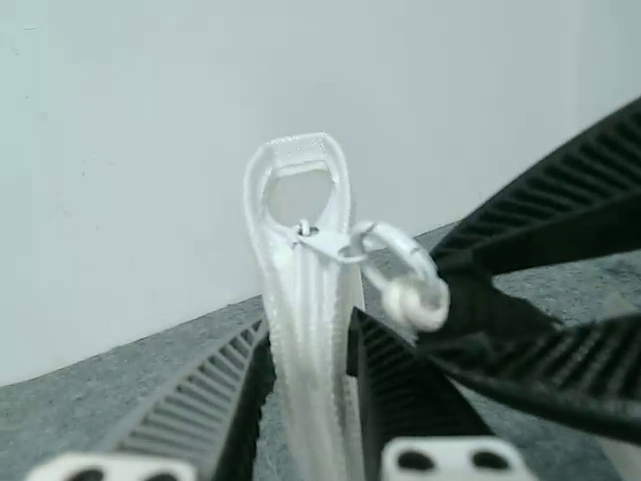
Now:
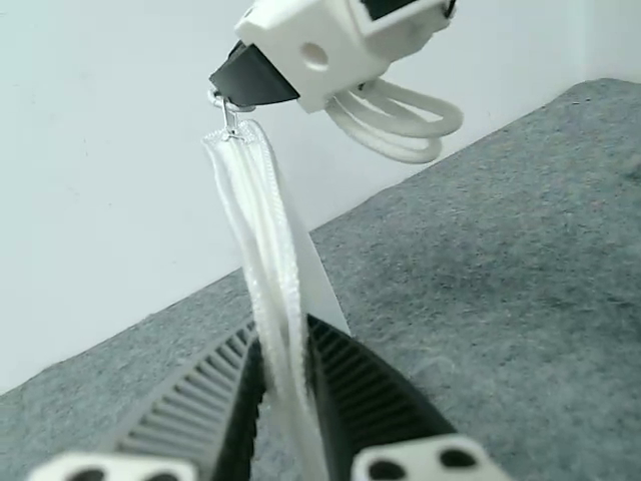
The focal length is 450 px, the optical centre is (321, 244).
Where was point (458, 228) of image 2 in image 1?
hidden
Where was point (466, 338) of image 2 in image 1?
hidden
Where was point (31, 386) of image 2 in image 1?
out of view
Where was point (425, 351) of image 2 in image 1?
hidden
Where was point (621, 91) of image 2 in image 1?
hidden
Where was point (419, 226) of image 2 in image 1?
hidden
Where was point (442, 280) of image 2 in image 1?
hidden
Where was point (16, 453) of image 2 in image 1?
out of view
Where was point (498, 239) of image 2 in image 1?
hidden
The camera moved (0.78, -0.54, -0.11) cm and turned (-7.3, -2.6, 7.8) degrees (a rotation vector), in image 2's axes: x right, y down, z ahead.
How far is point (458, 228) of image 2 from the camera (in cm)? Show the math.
Match in image 1: hidden, so can't triangulate
Depth by eye ≈ 46.4 cm
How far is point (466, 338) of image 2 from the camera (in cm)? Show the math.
Match in image 1: hidden, so can't triangulate
Depth by eye ≈ 34.4 cm
